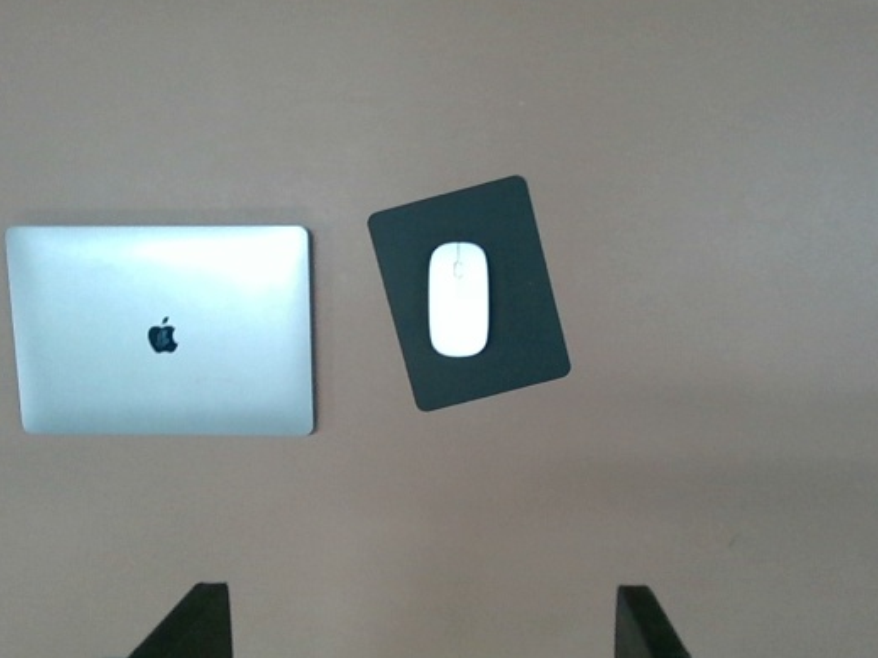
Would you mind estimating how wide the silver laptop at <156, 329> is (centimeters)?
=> 21.0
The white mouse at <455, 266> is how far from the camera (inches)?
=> 25.3
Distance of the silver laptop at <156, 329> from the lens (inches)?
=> 26.0
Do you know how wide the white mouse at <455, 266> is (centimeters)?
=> 5.8
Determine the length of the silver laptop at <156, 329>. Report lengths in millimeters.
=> 305
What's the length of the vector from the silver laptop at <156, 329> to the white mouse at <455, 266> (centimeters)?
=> 30.9
